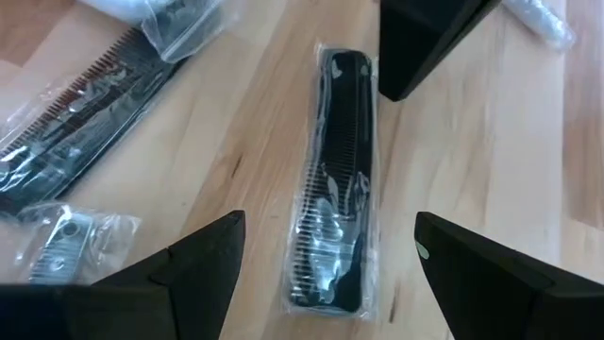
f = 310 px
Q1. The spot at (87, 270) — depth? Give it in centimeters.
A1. approx. 11.1 cm

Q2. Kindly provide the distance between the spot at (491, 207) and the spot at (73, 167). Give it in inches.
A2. approx. 7.4 in

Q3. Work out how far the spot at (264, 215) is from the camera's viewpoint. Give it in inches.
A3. approx. 5.1 in

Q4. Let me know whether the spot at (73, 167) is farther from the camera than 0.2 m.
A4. no

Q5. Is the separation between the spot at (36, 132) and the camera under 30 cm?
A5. yes

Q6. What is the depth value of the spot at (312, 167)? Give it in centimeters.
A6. approx. 14.0 cm

